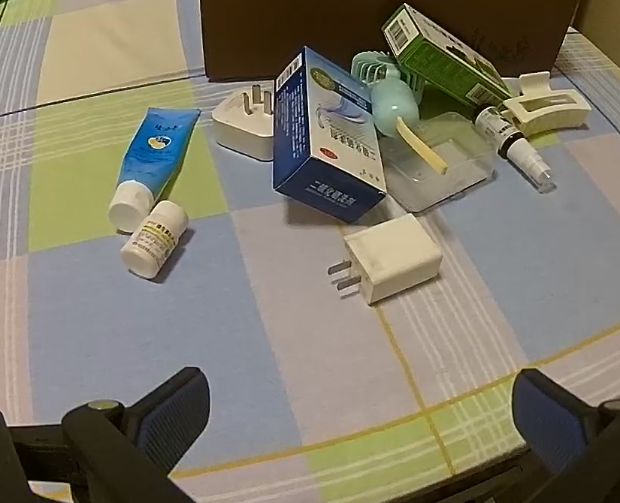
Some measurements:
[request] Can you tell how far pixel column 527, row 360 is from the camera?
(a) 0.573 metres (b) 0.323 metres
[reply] b
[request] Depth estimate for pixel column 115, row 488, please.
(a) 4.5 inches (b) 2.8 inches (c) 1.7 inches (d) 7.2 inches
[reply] b
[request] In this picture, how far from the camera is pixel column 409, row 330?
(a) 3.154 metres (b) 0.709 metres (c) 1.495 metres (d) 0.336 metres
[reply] d
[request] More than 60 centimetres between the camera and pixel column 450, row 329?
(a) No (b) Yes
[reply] a
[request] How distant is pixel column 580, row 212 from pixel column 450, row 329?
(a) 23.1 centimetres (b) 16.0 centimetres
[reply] b
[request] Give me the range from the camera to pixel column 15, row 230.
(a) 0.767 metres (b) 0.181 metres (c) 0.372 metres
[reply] c
